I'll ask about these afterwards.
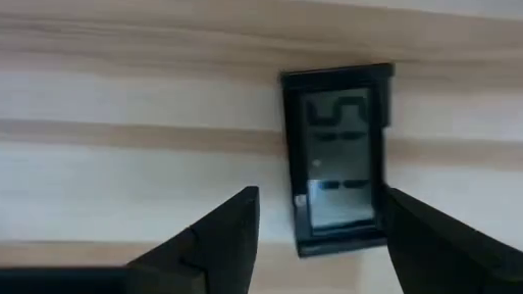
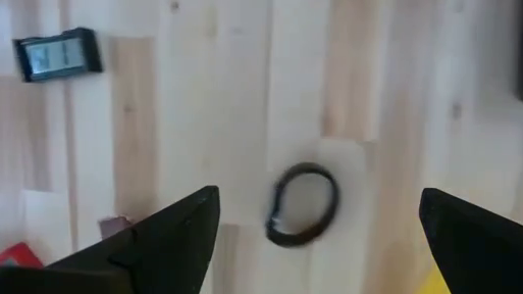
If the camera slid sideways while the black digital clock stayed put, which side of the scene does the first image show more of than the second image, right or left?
left

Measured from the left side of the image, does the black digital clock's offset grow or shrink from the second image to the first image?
grow

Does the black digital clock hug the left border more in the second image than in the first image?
yes

